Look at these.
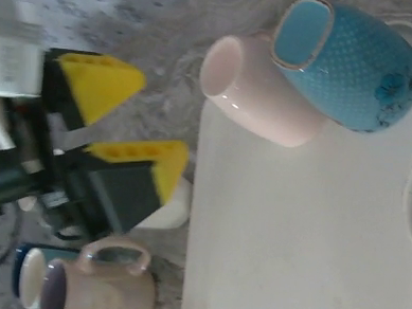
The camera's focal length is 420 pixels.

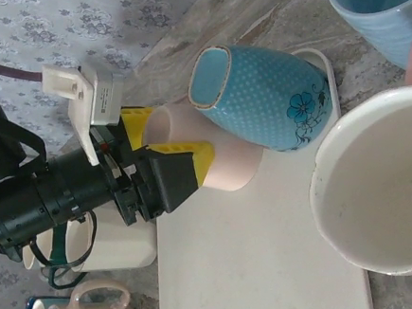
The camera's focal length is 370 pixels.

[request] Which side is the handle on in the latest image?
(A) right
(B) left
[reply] (B)
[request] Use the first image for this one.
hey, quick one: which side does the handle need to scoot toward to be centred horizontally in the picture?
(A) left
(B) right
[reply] (B)
